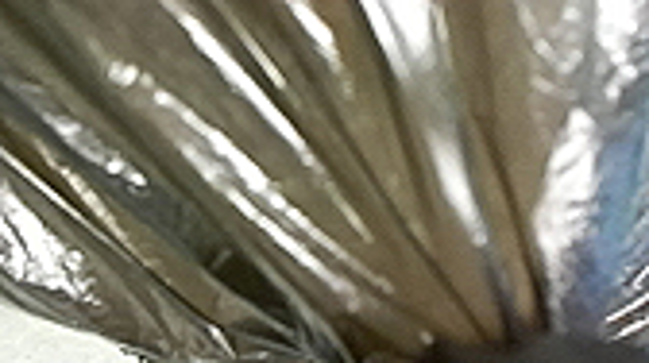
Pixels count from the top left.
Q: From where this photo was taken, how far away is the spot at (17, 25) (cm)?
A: 11 cm
